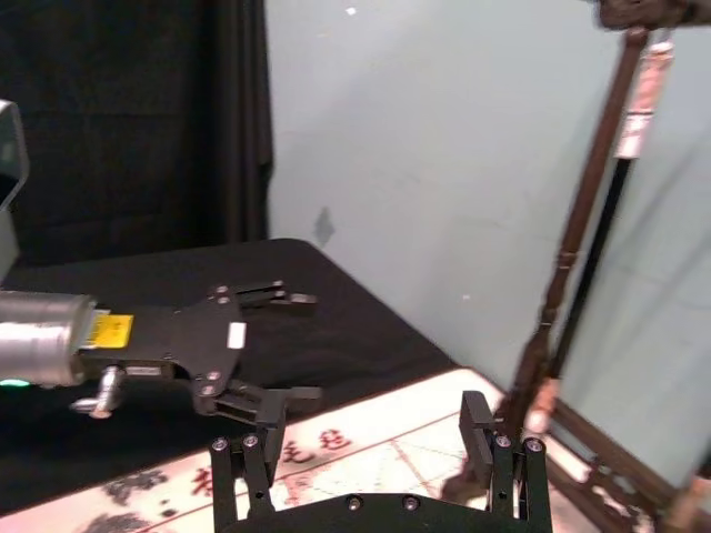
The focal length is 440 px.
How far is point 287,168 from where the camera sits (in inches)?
33.21

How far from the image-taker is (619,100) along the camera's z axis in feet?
0.695

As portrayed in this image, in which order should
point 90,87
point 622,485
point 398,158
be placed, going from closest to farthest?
point 622,485
point 398,158
point 90,87

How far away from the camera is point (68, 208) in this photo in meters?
0.821

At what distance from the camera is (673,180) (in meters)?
0.289

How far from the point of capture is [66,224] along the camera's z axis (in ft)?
2.722

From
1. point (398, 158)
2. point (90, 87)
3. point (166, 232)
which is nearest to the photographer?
point (398, 158)

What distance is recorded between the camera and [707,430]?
29.3 cm

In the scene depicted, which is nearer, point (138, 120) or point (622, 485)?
point (622, 485)

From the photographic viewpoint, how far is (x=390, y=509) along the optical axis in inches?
4.00

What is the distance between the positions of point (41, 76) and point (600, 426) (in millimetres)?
930

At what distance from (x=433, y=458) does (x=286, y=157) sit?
2.082 ft

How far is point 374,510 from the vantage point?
0.101m

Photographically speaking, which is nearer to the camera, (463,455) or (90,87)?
(463,455)

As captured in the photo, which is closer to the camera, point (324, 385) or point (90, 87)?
point (324, 385)

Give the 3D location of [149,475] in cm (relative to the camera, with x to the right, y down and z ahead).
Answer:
(-15.5, 16.0, 33.1)

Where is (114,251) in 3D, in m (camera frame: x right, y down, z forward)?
(-0.491, -0.031, 0.899)

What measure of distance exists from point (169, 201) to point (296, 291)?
0.463 metres

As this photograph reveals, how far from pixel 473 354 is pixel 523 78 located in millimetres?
280

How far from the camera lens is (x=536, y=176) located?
38.0cm

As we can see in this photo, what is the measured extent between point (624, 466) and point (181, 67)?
0.907 metres

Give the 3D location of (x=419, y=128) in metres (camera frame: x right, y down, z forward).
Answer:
(0.077, -0.159, 0.501)

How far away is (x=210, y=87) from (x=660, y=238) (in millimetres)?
827
